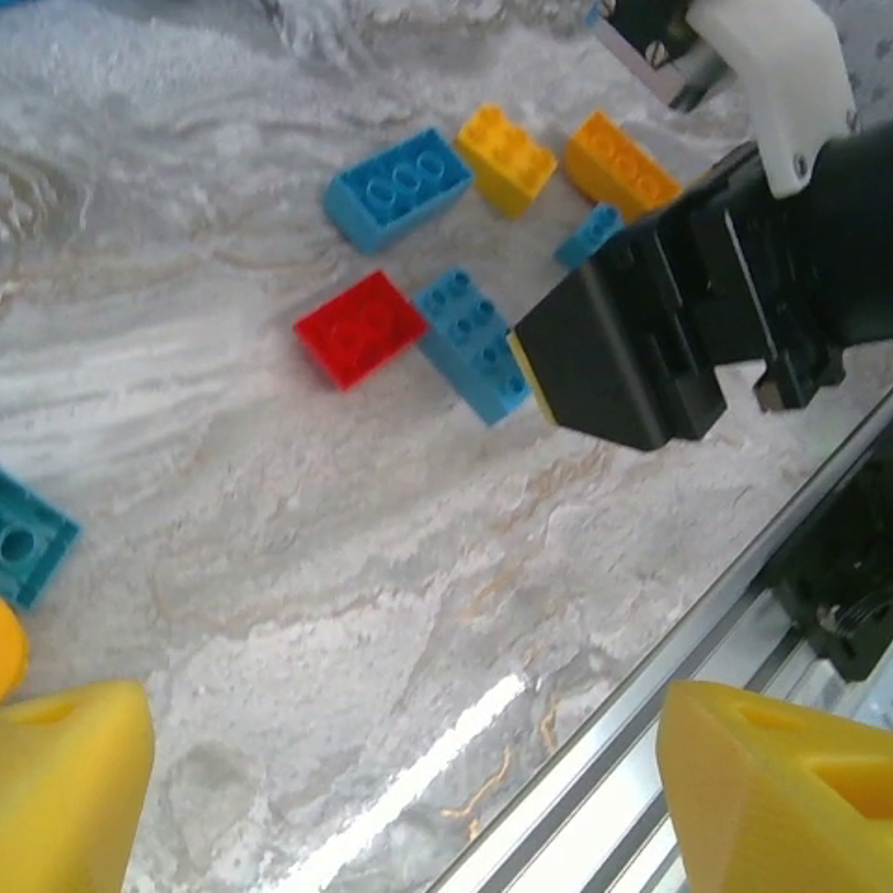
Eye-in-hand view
<question>Distance the end effector must still advance to draw level with the yellow brick at pixel (x=510, y=166), in mm?</question>
<answer>305 mm</answer>
<question>need the TCP aimed at the small blue brick at pixel (x=378, y=199), camera frame up or down?</question>
<answer>Up</answer>
<question>How far left/right must the TCP travel to sit in line with the yellow brick at pixel (x=510, y=166), in mm?</question>
<answer>Right: 51 mm</answer>
<question>To aim straight at the yellow brick at pixel (x=510, y=166), how far up or down in the gripper's frame should the gripper travel, in mm?</question>
<answer>Up: 43 mm</answer>
